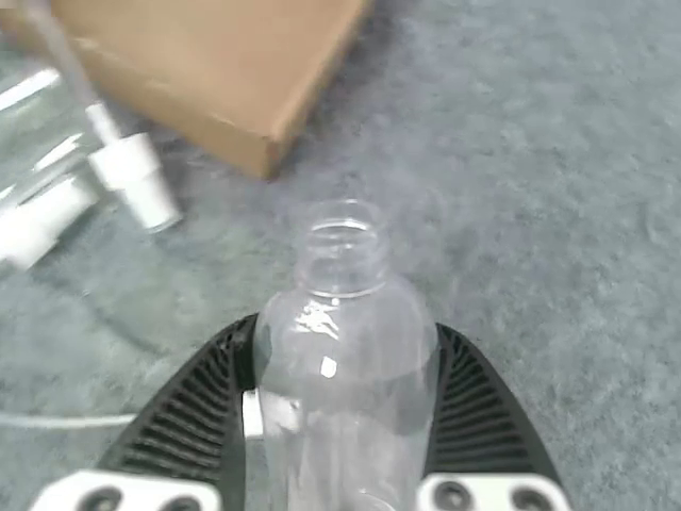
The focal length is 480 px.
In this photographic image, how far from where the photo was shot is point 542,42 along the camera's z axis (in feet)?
1.06

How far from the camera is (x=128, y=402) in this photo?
213mm

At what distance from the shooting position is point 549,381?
26.3cm

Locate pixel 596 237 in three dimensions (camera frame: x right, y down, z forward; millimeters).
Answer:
(150, -11, 294)

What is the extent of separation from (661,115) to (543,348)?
0.20 meters

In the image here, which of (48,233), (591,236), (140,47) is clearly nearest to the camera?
(48,233)

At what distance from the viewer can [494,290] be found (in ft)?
0.88

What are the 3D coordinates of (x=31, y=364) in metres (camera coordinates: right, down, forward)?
(-0.138, 0.047, 0.208)

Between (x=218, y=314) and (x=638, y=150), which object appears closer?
(x=218, y=314)

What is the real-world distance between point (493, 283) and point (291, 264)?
0.11 meters

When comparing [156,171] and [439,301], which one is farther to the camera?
[439,301]

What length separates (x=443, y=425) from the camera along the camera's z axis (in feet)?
0.31

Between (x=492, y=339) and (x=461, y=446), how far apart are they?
181 millimetres

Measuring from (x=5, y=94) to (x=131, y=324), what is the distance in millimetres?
130

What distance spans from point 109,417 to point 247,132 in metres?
0.14

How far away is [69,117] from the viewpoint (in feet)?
0.78

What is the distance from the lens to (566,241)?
11.37 inches

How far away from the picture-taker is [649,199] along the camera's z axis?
312mm

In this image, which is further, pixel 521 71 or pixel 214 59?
pixel 521 71

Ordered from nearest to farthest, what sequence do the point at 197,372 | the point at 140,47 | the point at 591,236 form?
1. the point at 197,372
2. the point at 140,47
3. the point at 591,236

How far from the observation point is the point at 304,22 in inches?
11.01

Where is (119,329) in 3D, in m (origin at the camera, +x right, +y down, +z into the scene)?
(-0.105, 0.033, 0.219)

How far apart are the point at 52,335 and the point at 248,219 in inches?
3.99
